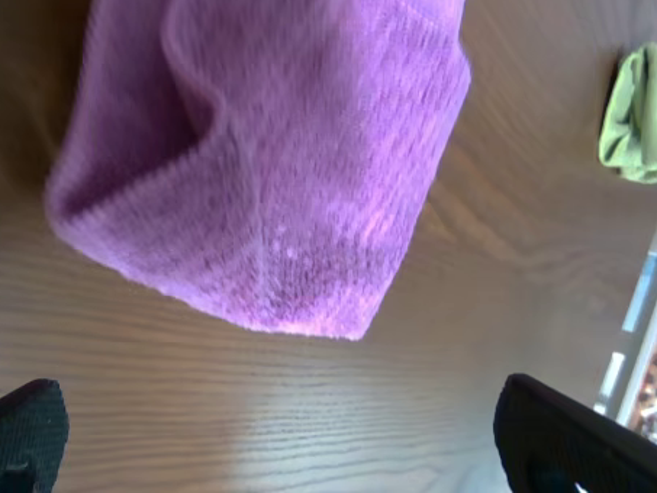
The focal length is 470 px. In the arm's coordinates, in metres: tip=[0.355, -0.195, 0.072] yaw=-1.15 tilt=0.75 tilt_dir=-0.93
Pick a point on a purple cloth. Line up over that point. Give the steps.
Purple cloth: pixel (276, 80)
Spot straight below the gripper: (100, 279)
Offset right in the picture ≈ 0.053 m
Offset up in the picture ≈ 0.062 m
Picture right, in the arm's axes = (cos(yaw), sin(yaw)) = (cos(-1.15), sin(-1.15)) = (0.408, -0.913)
Picture up, in the arm's axes = (-sin(yaw), cos(yaw)) = (0.913, 0.408)
Move = offset right × picture right + offset up × picture up = 0.053 × (0.408, -0.913) + 0.062 × (0.913, 0.408) = (0.078, -0.023) m
Target = tip + move = (0.355, -0.195) + (0.078, -0.023) = (0.433, -0.218) m
Length of the move = √(0.078² + (-0.023)²) = 0.081 m
Already lined up (within 0.02 m)? 0.081 ≥ 0.02, so no
